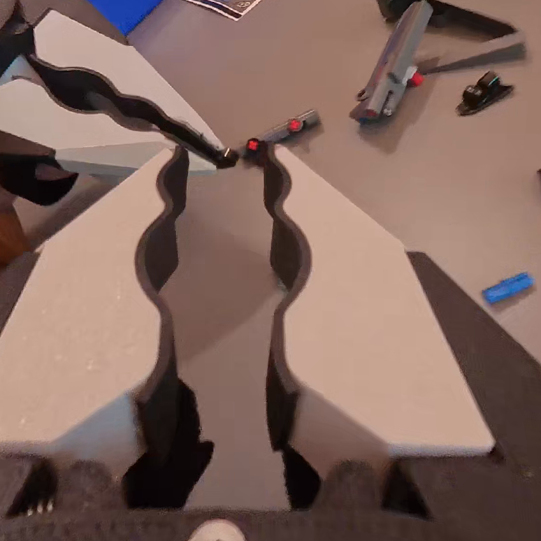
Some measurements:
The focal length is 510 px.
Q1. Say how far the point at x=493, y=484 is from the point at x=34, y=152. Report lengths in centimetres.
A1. It comes to 18.9 cm.

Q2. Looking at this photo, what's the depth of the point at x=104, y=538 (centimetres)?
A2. I'd say 5.3 cm.

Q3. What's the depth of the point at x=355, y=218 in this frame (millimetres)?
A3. About 105 mm.

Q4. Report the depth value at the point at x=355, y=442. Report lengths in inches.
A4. That's 2.8 in.

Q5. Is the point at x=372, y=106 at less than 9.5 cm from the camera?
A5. No.

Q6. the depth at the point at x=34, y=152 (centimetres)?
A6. Estimated at 19.3 cm.

